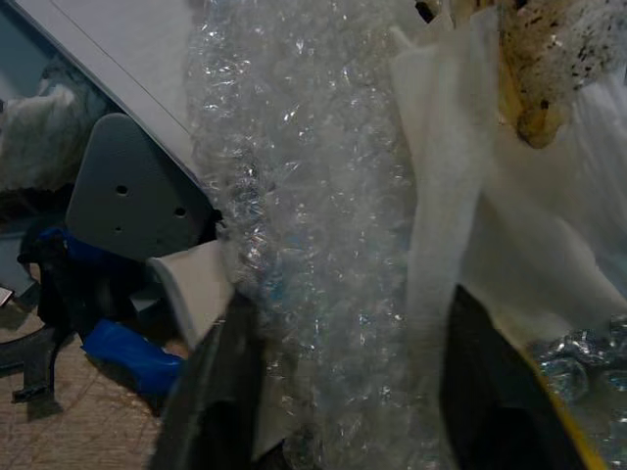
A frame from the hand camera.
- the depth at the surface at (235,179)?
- ~0.102 m.
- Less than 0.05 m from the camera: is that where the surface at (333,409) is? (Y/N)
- N.
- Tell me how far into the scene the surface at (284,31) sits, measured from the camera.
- ~0.109 m.
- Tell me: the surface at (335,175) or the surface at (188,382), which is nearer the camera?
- The surface at (188,382).
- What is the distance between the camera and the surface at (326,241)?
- ~0.086 m.
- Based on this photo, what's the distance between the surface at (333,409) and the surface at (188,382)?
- ~0.036 m.
